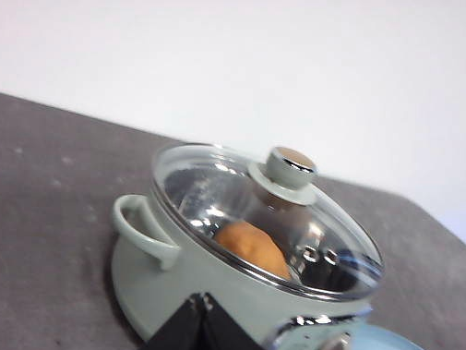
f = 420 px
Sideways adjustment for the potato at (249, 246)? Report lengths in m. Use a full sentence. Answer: Measured sideways from the fingers, the position of the potato at (249, 246) is 0.047 m right.
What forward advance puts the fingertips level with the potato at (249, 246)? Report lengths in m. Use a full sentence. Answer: Only counting the approach direction, the potato at (249, 246) is forward of the fingertip plane by 0.252 m.
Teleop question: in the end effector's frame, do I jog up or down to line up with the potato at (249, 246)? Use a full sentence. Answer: For pointing at the potato at (249, 246), the required vertical shift in the tool frame is down.
